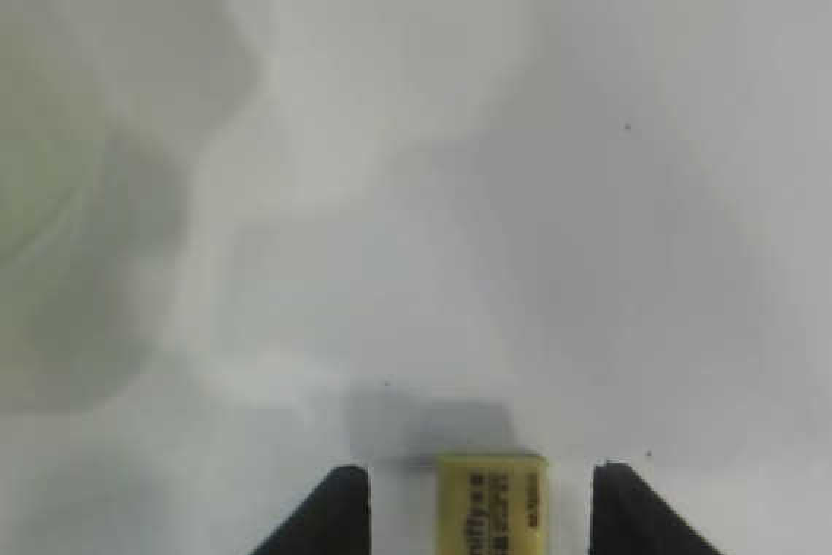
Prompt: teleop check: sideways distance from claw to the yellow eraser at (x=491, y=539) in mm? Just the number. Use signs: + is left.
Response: -2

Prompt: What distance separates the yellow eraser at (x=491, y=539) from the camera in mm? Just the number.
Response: 137

